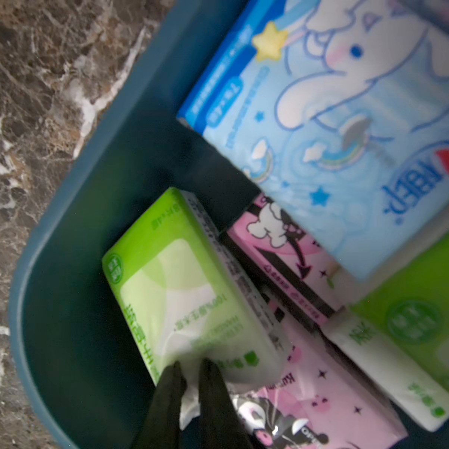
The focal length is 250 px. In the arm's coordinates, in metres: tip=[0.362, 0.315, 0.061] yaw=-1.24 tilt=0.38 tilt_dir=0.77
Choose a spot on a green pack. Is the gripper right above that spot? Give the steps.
Green pack: pixel (180, 296)
Going straight down, the gripper lands at: (188, 373)
Gap right in the image ~ -0.003 m
Gap up in the image ~ 0.028 m
Image right, in the arm's axes = (cos(yaw), sin(yaw)) = (cos(-1.24), sin(-1.24)) = (0.325, -0.946)
Image up, in the arm's axes = (-sin(yaw), cos(yaw)) = (0.946, 0.325)
Move = gap right * image right + gap up * image up = -0.003 * (0.325, -0.946) + 0.028 * (0.946, 0.325) = (0.026, 0.012) m
New position = tip + move = (0.362, 0.315) + (0.026, 0.012) = (0.388, 0.327) m
Distance to move = sqrt(0.026**2 + 0.012**2) = 0.029 m
Lined up (within 0.02 m)? 0.029 >= 0.02, so no
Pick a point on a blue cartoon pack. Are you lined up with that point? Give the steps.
Blue cartoon pack: pixel (356, 128)
Going straight down, the gripper lands at: (188, 373)
Gap right in the image ~ 0.045 m
Gap up in the image ~ 0.078 m
Image right, in the arm's axes = (cos(yaw), sin(yaw)) = (cos(-1.24), sin(-1.24)) = (0.325, -0.946)
Image up, in the arm's axes = (-sin(yaw), cos(yaw)) = (0.946, 0.325)
Move = gap right * image right + gap up * image up = 0.045 * (0.325, -0.946) + 0.078 * (0.946, 0.325) = (0.088, -0.017) m
New position = tip + move = (0.362, 0.315) + (0.088, -0.017) = (0.450, 0.298) m
Distance to move = sqrt(0.088**2 + (-0.017)**2) = 0.090 m
Lined up (within 0.02 m)? 0.090 >= 0.02, so no
